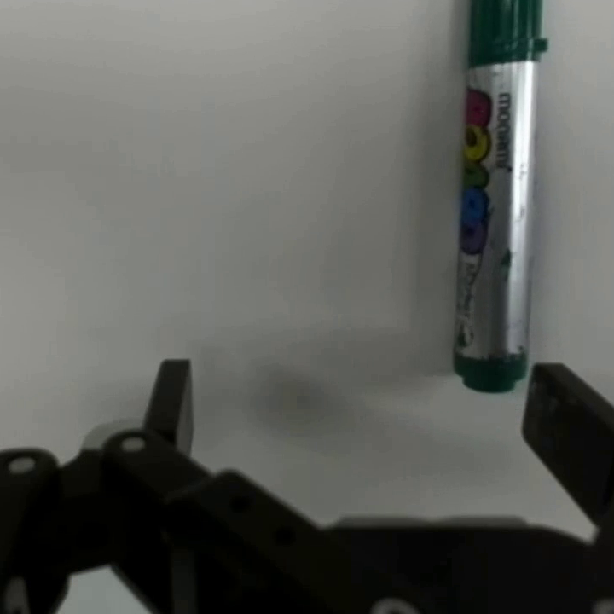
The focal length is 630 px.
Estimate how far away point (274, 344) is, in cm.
19.1
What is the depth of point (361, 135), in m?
0.173
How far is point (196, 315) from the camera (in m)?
0.190
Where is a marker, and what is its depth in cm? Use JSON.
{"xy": [498, 213], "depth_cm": 16.0}
